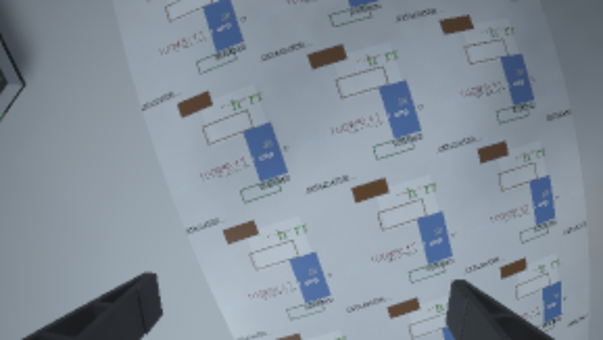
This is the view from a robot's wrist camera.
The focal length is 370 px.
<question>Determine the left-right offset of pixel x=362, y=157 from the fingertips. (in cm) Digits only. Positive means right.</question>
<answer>2.5</answer>
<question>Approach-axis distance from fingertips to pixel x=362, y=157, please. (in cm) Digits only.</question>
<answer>4.9</answer>
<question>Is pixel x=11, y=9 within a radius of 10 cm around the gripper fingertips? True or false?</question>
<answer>False.</answer>
